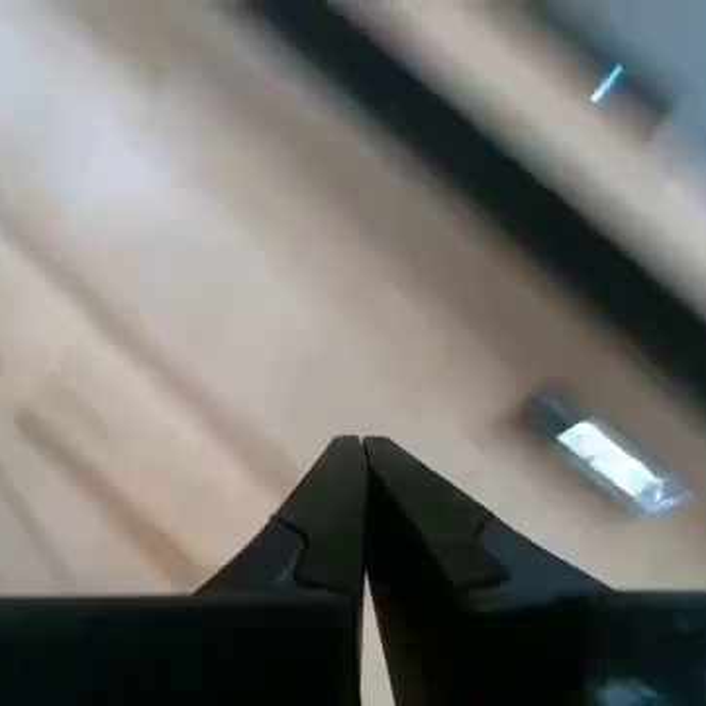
Prompt: How much jaw opening does the silvery battery at (595, 448) require?
Response: Approximately 14 mm

Prompt: Please, the length of the silvery battery at (595, 448)?
Response: Approximately 46 mm

